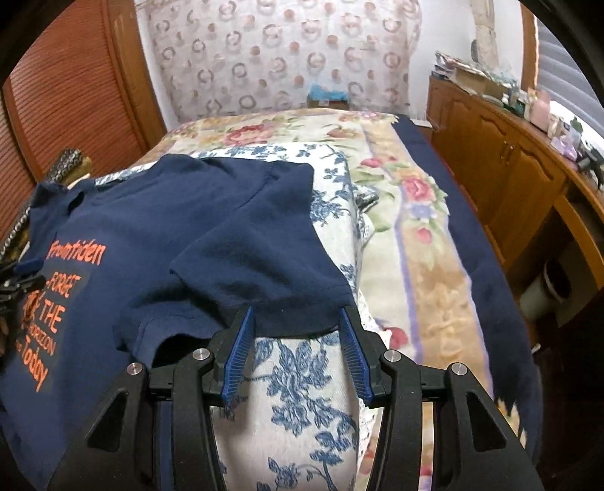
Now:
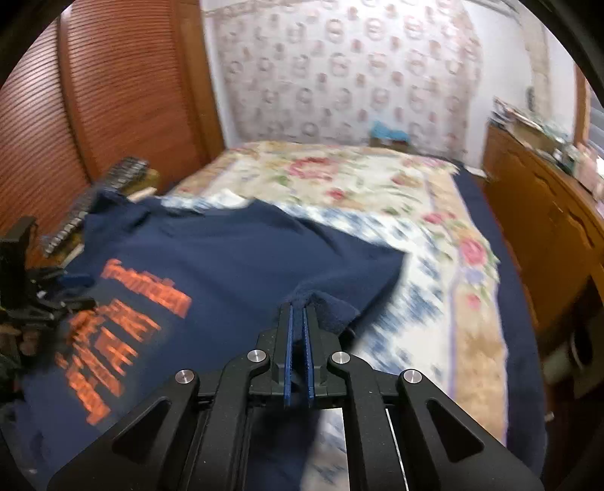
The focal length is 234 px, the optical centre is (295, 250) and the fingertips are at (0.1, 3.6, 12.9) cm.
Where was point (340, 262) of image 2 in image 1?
[235, 183]
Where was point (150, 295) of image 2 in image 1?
[78, 256]
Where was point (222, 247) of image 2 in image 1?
[136, 199]
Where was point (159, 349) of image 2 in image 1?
[79, 296]
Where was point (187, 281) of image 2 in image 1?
[107, 235]
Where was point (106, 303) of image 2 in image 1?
[49, 278]
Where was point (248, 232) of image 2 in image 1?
[159, 182]
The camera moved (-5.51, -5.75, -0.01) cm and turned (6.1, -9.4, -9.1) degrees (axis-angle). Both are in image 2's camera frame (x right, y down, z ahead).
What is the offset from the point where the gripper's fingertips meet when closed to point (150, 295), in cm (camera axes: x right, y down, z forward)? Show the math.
Match in image 1: (78, 256)
Lens distortion: too large to triangulate
Depth by eye: about 21.5 cm
Right of the camera: about -15.7 cm
Down from the camera: about 4.8 cm
From the fingertips = (right, down, depth) - fingertips = (-15.7, 4.8, 21.5) - (0.1, 3.6, 12.9) = (-15.8, 1.2, 8.6) cm
Between the fingers? no
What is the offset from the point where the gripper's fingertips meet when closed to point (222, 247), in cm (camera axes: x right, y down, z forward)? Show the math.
Match in image 1: (136, 199)
Lens distortion: too large to triangulate
Depth by eye: about 25.9 cm
Right of the camera: about -8.4 cm
Down from the camera: about -0.4 cm
From the fingertips = (right, down, depth) - fingertips = (-8.4, -0.4, 25.9) - (0.1, 3.6, 12.9) = (-8.5, -4.0, 13.0) cm
Between the fingers? no
